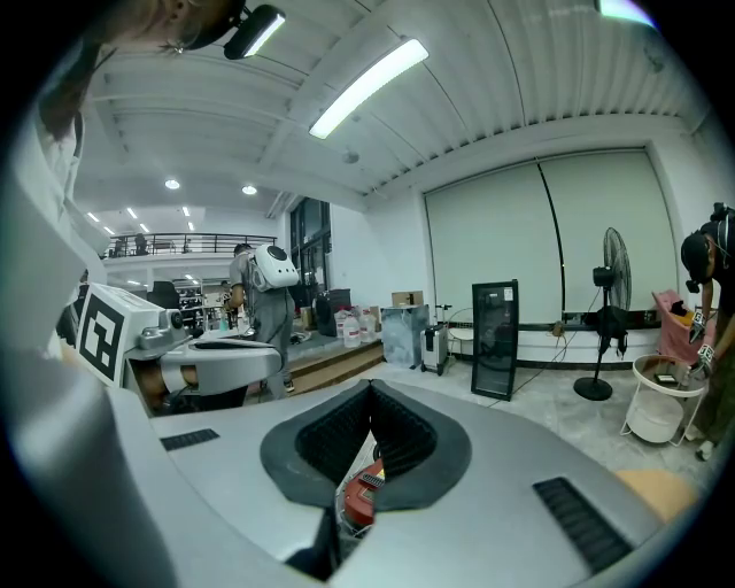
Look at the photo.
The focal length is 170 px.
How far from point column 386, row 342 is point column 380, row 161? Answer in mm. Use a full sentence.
The direct distance between point column 380, row 161 and point column 386, row 342 works out to 2662 mm.
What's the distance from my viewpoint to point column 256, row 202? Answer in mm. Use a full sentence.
Along the camera's viewing axis, point column 256, row 202 is 5787 mm out.
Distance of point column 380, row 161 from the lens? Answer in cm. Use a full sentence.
In this image, the depth of point column 380, row 161 is roughly 216 cm.
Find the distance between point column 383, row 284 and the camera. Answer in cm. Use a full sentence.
Along the camera's viewing axis, point column 383, row 284 is 309 cm out.
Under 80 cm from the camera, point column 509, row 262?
Nope.
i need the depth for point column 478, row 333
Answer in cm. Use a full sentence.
In this image, the depth of point column 478, row 333 is roughly 139 cm.
